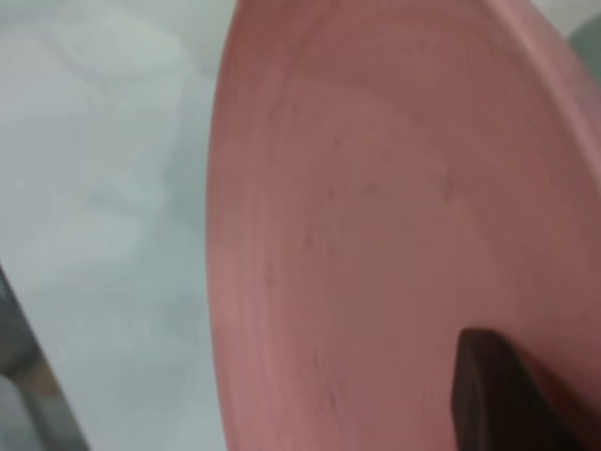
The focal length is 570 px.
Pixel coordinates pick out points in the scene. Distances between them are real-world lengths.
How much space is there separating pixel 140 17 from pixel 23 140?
14.6 cm

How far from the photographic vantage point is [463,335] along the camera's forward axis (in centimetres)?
12.4

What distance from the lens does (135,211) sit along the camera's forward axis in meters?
0.412

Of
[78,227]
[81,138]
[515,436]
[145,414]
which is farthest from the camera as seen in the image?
[81,138]

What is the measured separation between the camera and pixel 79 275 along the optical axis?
0.396 meters

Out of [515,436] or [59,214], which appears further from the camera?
[59,214]

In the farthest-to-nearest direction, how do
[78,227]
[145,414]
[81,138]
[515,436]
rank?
1. [81,138]
2. [78,227]
3. [145,414]
4. [515,436]

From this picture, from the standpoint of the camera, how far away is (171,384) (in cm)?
34.9

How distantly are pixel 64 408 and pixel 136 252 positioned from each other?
108 mm

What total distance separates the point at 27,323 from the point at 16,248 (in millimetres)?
62

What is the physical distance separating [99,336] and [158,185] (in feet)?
0.378

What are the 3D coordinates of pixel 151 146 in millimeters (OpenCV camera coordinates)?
(-110, -64, 437)

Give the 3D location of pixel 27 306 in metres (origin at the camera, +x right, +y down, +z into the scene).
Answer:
(-0.182, 0.052, 0.392)

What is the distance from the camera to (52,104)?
0.478 metres

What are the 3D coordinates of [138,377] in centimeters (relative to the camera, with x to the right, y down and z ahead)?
(-9.7, 9.1, 35.5)

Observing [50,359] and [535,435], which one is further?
[50,359]

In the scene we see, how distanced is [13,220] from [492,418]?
0.417m

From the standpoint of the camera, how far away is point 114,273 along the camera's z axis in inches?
15.42

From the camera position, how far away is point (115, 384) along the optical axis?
1.166 ft

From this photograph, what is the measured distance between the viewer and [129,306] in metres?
0.378

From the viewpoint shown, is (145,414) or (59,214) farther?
(59,214)

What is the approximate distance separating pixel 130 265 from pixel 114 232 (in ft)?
0.101

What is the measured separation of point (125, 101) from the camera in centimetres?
46.4
